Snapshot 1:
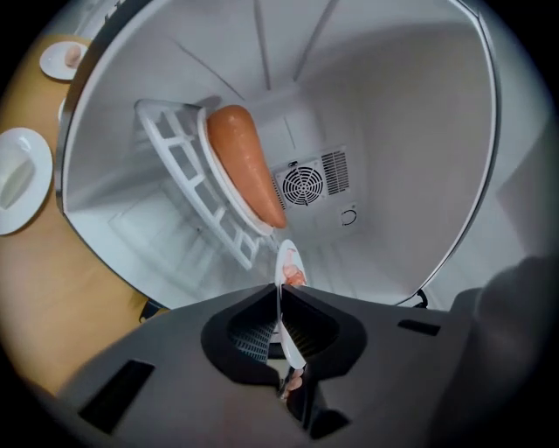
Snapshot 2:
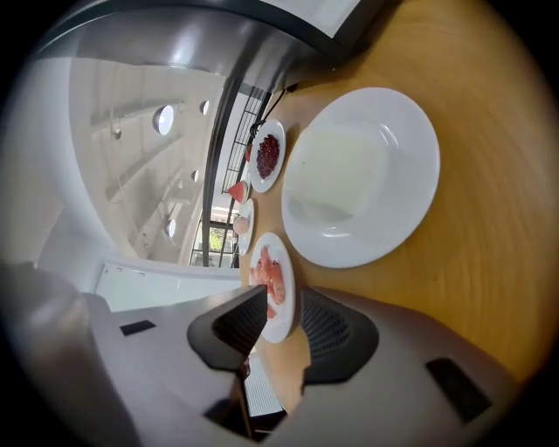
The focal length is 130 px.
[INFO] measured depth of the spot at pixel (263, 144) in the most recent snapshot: 9.6 in.
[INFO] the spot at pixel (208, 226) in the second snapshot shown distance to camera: 45.0 in.
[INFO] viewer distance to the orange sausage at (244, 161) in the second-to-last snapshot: 4.7 in.
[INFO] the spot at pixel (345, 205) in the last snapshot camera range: 3.2 in.
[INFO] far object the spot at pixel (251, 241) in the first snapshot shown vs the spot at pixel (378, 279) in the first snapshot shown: The spot at pixel (378, 279) in the first snapshot shown.
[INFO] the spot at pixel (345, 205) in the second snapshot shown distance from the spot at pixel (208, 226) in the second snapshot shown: 51.0 in.
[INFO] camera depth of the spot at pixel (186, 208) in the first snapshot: 9.9 in.
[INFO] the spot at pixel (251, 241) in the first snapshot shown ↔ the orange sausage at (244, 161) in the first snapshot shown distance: 3.4 in.
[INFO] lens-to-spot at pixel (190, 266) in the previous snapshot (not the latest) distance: 8.7 in.
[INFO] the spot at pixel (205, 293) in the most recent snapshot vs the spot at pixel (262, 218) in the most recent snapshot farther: The spot at pixel (205, 293) in the most recent snapshot.
